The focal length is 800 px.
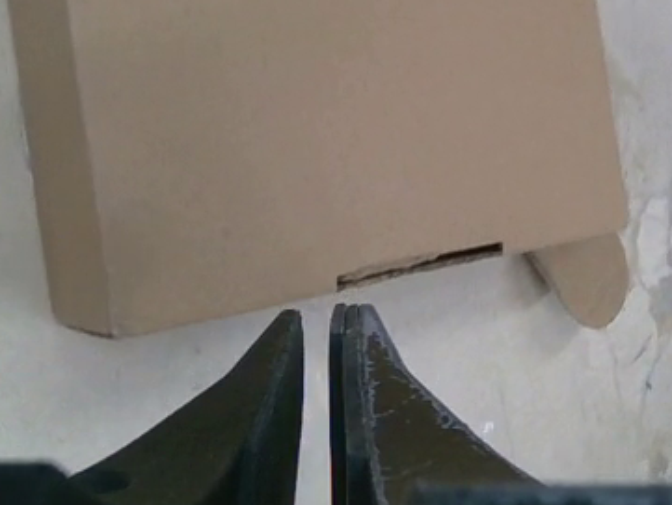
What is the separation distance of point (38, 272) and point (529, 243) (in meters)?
0.151

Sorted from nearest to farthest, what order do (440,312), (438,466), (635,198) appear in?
(438,466) → (440,312) → (635,198)

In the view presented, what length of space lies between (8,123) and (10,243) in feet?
0.114

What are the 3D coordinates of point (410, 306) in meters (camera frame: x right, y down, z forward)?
(0.029, 0.020, 0.307)

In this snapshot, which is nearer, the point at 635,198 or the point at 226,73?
the point at 226,73

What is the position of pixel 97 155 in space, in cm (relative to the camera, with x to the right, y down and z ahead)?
(-5.5, -2.3, 18.8)

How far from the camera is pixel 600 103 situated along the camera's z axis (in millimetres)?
273

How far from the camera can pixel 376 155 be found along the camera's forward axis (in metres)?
0.226

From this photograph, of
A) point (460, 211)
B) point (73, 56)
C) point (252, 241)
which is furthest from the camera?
point (460, 211)

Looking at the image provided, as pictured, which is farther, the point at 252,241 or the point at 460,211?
the point at 460,211

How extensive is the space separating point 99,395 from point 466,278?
14.7 cm

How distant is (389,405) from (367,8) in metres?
0.152

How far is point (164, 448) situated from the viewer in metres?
0.088

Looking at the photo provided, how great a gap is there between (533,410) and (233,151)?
0.636 feet

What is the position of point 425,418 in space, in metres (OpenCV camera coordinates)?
(0.011, 0.020, 0.098)

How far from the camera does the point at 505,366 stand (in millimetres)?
330

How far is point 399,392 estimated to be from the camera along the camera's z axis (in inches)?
4.23

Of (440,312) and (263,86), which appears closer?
(263,86)

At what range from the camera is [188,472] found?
3.17 inches

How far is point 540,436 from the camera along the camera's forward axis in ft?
1.111

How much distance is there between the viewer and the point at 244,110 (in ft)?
0.677

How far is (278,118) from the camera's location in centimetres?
21.1

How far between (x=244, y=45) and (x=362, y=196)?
0.052 m
